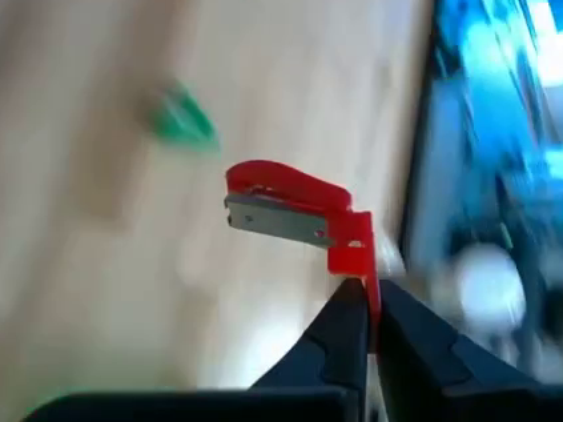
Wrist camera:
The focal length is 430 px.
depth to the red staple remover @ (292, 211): 11.7 centimeters
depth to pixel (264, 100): 33.9 centimeters
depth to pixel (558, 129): 373.8 centimeters
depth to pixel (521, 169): 343.6 centimeters
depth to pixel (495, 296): 35.0 centimeters
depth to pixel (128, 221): 25.8 centimeters
